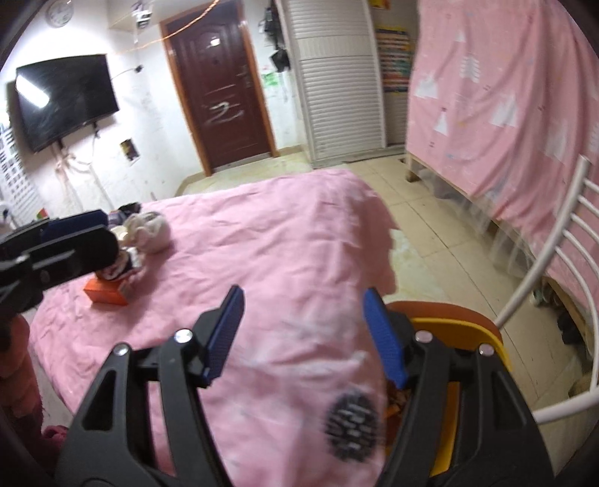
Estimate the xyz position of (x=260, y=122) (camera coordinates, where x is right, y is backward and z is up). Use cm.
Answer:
(-47.9, -233.6, 127.4)

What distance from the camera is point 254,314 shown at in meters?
0.162

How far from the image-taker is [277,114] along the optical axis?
2.301m

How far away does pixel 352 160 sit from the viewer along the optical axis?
2.114 metres

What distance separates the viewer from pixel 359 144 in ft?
6.695

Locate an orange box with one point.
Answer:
(106,291)

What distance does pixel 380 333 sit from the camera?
88 millimetres

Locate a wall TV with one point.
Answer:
[63,97]

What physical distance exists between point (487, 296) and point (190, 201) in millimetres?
1249

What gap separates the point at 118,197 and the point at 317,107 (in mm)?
1751

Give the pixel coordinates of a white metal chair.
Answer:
[546, 257]

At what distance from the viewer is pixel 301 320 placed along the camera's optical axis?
0.153 m

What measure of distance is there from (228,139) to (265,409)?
2.722 metres

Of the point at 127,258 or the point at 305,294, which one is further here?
the point at 127,258

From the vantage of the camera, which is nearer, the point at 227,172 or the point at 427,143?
the point at 427,143

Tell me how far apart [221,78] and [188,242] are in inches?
98.36

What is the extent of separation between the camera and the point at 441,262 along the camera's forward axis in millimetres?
1067

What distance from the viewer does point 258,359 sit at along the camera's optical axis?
0.130 meters

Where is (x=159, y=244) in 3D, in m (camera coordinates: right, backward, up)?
(-0.184, -0.255, -0.010)

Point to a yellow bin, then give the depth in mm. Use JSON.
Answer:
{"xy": [464, 333], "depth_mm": 230}

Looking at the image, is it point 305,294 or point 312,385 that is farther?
point 305,294
